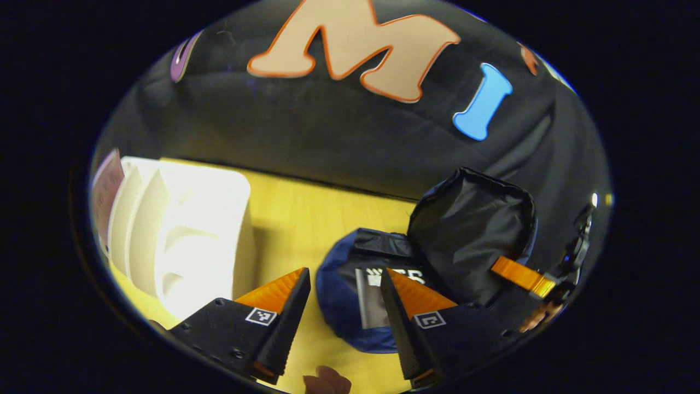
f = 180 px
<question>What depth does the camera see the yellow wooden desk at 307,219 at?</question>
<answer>439 mm</answer>
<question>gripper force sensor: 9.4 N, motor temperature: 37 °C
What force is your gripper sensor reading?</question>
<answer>My gripper force sensor is reading 9.4 N.</answer>
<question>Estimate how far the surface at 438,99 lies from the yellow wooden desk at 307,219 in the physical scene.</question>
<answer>473 mm</answer>
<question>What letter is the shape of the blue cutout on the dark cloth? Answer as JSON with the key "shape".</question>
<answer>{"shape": "I"}</answer>
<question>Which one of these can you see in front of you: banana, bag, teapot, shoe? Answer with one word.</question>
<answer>Bag</answer>
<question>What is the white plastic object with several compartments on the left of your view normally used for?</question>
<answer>It is normally used for holding and organising items in its separate compartments.</answer>
